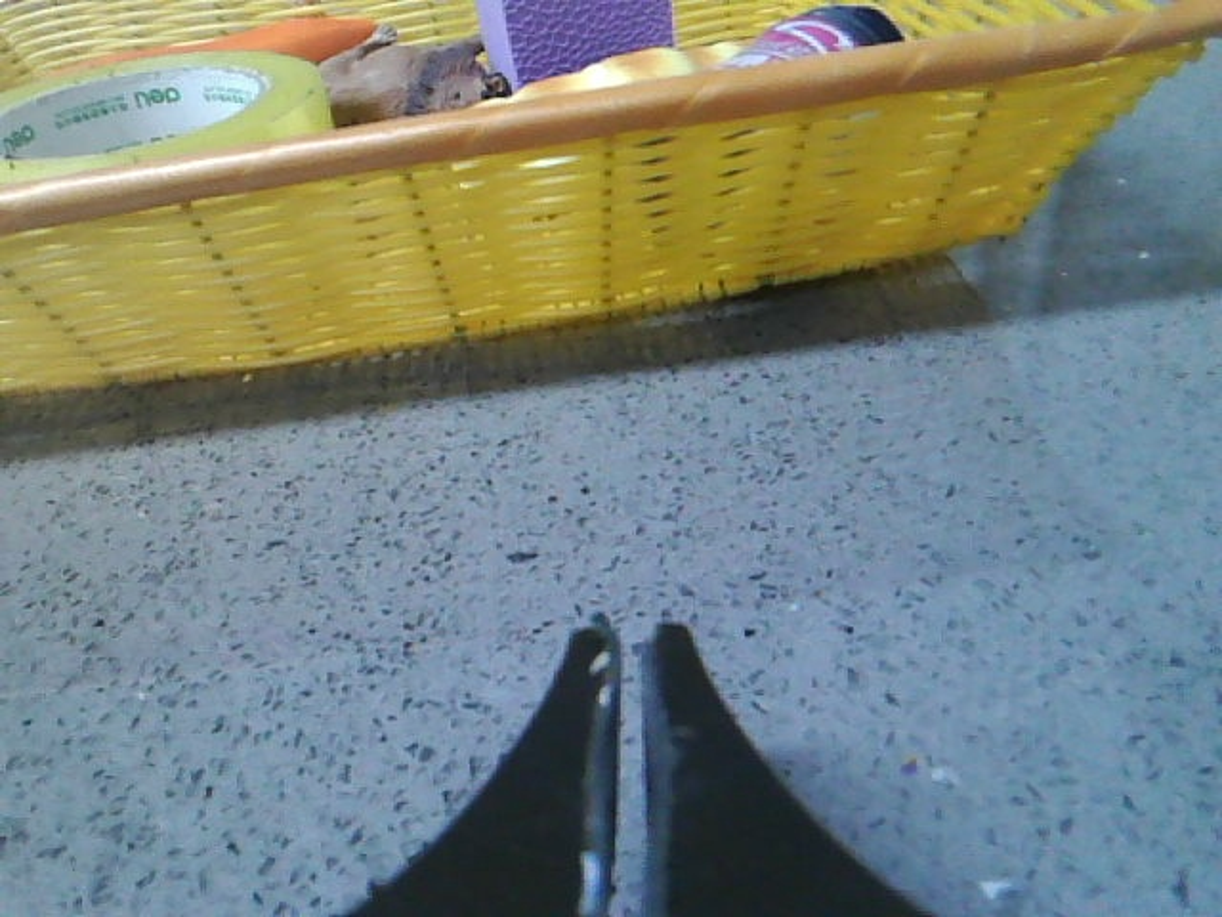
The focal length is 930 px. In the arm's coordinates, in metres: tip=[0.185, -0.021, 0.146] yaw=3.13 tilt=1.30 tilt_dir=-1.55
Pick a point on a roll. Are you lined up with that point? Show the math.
Roll: at (155, 113)
Going straight down, the gripper lands at: (657, 861)
Error right in the image: about -0.148 m
Error up in the image: about 0.242 m
Image right, in the arm's axes = (cos(yaw), sin(yaw)) = (cos(3.13), sin(3.13)) = (-1.000, 0.012)
Image up, in the arm's axes = (-sin(yaw), cos(yaw)) = (-0.012, -1.000)
Move = error right * image right + error up * image up = -0.148 * (-1.000, 0.012) + 0.242 * (-0.012, -1.000) = (0.145, -0.244) m
New position = tip + move = (0.185, -0.021) + (0.145, -0.244) = (0.330, -0.265) m
Distance to move = sqrt(0.145^2 + (-0.244)^2) = 0.284 m
Lined up (within 0.02 m)? 0.284 >= 0.02, so no
